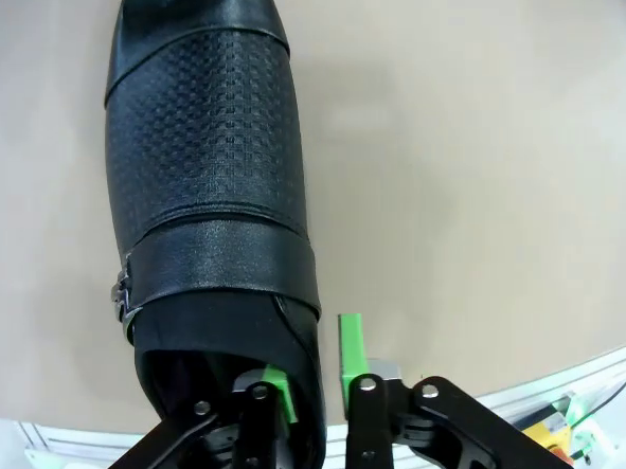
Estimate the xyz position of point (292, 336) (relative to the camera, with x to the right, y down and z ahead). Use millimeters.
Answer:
(-6, 31, 115)

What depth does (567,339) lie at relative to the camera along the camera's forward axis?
0.792ft

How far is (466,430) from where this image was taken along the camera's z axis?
8.3 cm

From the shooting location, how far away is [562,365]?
0.820 feet

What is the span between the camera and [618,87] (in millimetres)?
187

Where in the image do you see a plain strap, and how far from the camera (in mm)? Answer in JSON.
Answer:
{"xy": [229, 272], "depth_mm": 111}

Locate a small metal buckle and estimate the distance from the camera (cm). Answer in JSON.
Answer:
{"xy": [123, 295], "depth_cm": 12.2}

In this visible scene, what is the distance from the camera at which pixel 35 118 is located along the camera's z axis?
0.550ft

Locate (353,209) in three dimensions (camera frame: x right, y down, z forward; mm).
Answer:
(21, -13, 198)

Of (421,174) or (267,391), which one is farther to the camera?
(421,174)

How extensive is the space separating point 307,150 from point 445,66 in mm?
86

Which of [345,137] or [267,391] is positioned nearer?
[267,391]

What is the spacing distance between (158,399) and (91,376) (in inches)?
5.42

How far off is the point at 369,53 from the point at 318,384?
0.152m

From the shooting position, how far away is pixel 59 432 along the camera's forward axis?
404mm

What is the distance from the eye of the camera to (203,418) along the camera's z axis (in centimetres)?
9.5

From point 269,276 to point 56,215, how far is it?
0.151 metres

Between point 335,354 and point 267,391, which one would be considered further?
point 335,354

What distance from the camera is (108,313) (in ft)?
0.673
